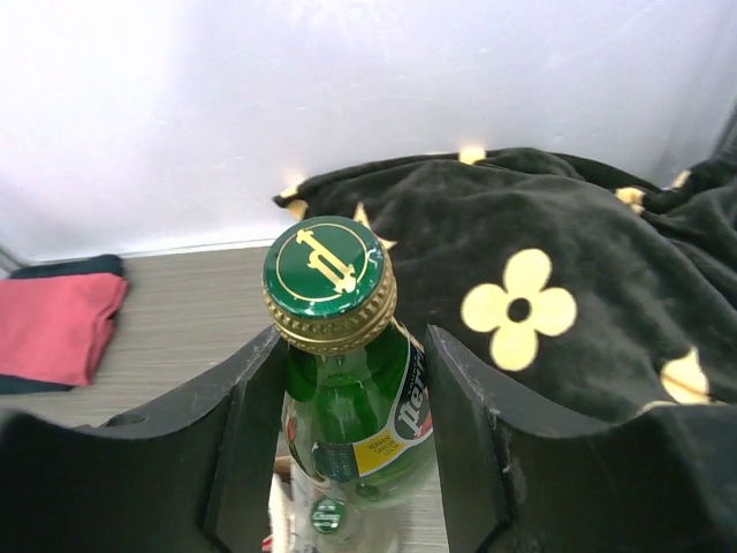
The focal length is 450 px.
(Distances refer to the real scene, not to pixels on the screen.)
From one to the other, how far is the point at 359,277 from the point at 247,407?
0.120 feet

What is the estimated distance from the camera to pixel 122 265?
778 mm

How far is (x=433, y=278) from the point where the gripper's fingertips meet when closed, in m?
0.317

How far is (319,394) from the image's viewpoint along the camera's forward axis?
12.5 cm

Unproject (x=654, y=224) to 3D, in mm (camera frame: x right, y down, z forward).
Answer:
(307, -60, 470)

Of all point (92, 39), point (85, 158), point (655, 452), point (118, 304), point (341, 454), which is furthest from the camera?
point (118, 304)

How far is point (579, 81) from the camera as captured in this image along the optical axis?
514 mm

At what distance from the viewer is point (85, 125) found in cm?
61.5

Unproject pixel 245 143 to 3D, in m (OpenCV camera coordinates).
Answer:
(-0.160, -0.190, 0.622)

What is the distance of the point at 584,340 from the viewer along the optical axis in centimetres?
42.8

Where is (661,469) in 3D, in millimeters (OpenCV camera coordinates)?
(24, 15, 37)

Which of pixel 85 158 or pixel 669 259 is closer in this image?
pixel 669 259

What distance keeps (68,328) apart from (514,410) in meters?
0.767

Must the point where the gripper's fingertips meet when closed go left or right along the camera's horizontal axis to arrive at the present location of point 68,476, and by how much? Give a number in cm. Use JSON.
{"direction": "left", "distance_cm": 2.7}

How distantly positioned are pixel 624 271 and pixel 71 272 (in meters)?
0.835

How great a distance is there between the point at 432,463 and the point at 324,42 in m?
0.484

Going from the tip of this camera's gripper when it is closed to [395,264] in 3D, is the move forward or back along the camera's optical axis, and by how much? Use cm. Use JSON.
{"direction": "forward", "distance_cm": 34.6}

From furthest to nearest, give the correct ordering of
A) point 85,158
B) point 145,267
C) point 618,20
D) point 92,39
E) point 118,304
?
1. point 145,267
2. point 118,304
3. point 85,158
4. point 92,39
5. point 618,20

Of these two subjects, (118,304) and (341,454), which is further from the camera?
(118,304)

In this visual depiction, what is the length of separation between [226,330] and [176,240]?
228 mm

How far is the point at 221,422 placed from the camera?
0.081m

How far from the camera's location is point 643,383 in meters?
0.436

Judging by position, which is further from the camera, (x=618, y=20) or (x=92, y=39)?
(x=92, y=39)

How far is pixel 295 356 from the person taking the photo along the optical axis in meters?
0.126

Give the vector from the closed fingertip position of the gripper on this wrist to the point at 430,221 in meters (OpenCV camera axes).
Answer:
(0.078, -0.085, 0.360)

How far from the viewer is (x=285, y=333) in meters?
0.104

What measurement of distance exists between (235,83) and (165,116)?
0.389 feet
